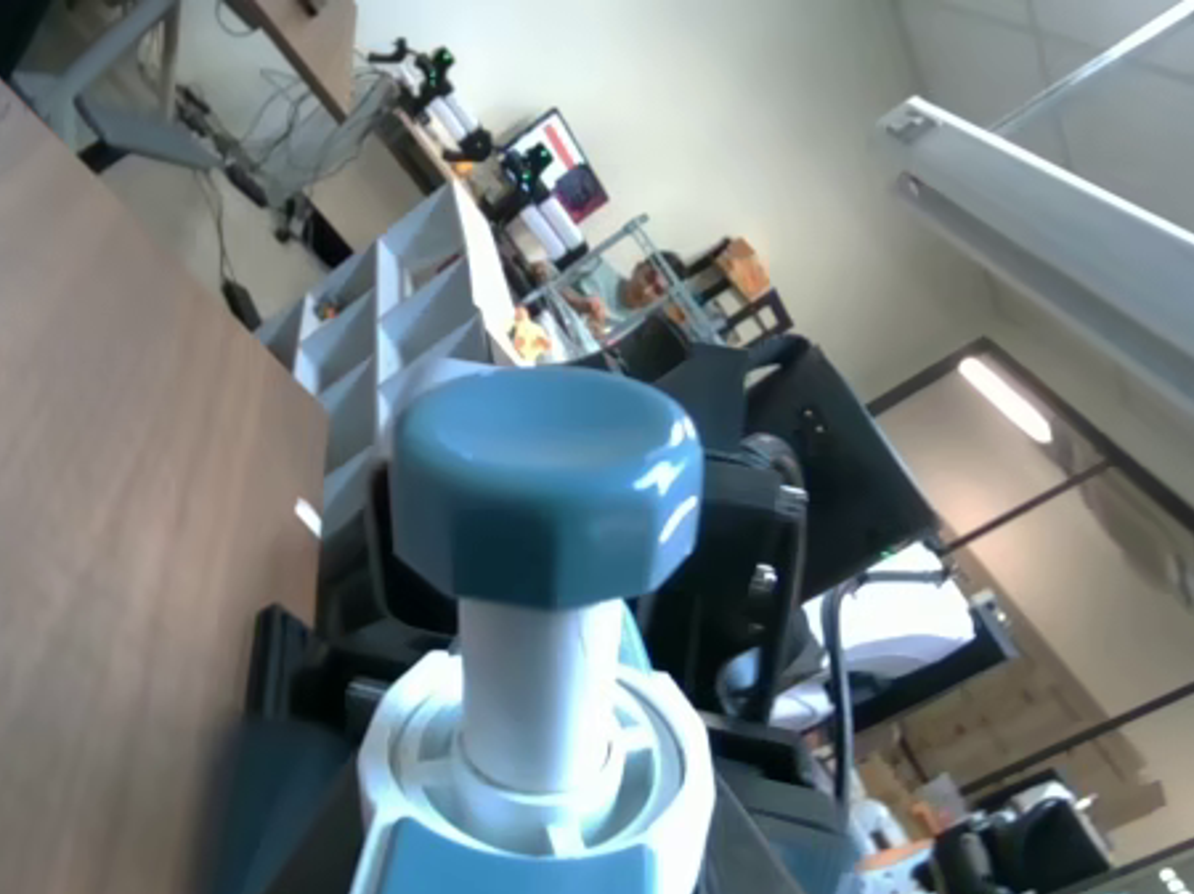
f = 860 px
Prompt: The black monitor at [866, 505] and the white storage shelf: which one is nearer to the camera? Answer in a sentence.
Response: Of the black monitor at [866, 505] and the white storage shelf, nearest the camera position is the black monitor.

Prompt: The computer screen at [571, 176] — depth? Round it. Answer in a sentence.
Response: From the lens, the computer screen at [571, 176] is about 365 centimetres away.

